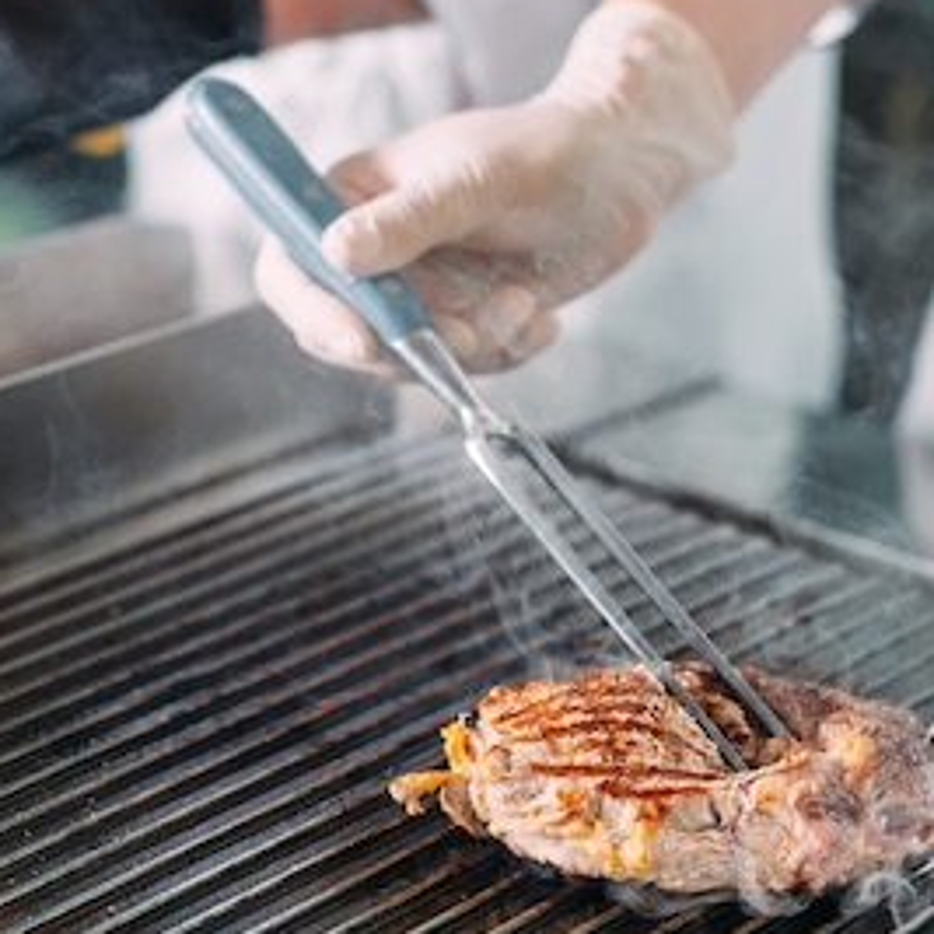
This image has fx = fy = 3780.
**Question:** How long is the grilled steak seen at (683, 792) from one end to the other (feet)?
**Answer:** 0.5

**Question:** Please compare the black glove seen at (33, 8) and the white latex glove seen at (519, 197) and say which is nearer to the camera.
**Answer:** white latex glove

**Question:** What depth does the camera see the grilled steak seen at (683, 792) at (feet)?
**Answer:** 3.8

